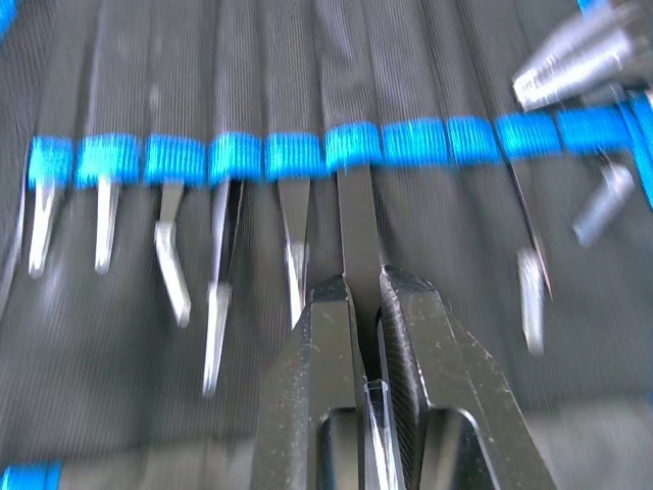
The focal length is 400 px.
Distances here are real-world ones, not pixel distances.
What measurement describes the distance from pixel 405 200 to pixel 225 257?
5.1 centimetres

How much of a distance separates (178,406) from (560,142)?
13.0 cm

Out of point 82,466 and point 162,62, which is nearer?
point 82,466

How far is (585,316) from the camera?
11.0 centimetres

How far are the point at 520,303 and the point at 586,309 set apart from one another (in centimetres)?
2.3

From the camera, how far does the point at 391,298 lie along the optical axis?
0.078 metres

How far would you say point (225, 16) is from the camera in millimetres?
130

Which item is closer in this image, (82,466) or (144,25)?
(82,466)

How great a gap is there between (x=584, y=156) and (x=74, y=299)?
0.484 feet

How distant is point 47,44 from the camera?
0.402 ft

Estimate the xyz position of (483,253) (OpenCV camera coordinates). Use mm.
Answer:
(42, 3, 106)

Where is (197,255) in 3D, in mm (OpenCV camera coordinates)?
(-35, 3, 108)

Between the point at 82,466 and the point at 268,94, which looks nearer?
the point at 82,466

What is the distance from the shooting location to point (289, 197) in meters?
0.112

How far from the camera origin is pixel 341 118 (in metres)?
0.118

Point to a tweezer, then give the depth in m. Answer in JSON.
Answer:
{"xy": [360, 219], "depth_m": 0.102}

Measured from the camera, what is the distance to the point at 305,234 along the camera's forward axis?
0.358ft

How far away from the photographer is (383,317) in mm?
82
